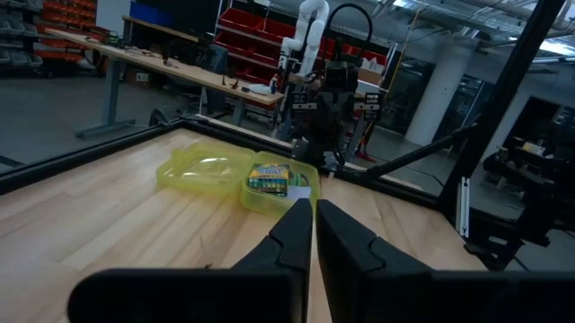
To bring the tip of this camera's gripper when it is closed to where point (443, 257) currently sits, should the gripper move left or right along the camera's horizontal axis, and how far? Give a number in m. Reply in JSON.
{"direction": "right", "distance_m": 0.275}

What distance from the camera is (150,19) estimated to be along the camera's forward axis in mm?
3557

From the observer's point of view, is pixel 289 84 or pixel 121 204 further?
pixel 289 84

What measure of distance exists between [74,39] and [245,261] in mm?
2918

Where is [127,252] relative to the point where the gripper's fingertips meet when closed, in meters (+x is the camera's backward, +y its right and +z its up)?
(-0.222, -0.197, -0.082)

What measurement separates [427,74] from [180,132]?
5119mm

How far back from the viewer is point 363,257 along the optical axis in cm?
6.4

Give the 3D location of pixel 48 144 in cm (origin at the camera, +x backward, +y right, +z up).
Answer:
(-212.9, -178.8, 14.5)

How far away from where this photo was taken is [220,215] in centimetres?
45.4

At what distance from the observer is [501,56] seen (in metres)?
4.675

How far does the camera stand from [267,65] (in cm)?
362.0

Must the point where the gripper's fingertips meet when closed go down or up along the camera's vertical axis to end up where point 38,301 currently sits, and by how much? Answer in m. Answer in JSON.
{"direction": "down", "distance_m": 0.101}

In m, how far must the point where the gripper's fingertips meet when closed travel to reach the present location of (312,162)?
0.654

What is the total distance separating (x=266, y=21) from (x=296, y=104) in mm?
3593

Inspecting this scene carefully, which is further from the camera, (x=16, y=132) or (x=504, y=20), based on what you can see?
(x=504, y=20)

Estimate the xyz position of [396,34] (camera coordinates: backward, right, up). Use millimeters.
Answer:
(-4845, 1791, 2181)

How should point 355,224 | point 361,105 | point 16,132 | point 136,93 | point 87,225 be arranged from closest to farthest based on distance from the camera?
point 355,224, point 87,225, point 361,105, point 16,132, point 136,93

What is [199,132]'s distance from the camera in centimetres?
78.0

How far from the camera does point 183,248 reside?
36.4 cm

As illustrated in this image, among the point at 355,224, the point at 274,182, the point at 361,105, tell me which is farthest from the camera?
the point at 361,105

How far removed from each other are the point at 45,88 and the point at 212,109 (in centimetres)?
192.1

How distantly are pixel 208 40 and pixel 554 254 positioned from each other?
14.613 feet

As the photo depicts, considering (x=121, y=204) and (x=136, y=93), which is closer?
(x=121, y=204)

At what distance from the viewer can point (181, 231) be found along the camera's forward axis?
1.296 feet

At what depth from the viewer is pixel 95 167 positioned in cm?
47.5

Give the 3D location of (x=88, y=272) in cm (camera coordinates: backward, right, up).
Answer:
(-29.3, -20.5, -11.0)

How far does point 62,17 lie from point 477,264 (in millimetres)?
4396
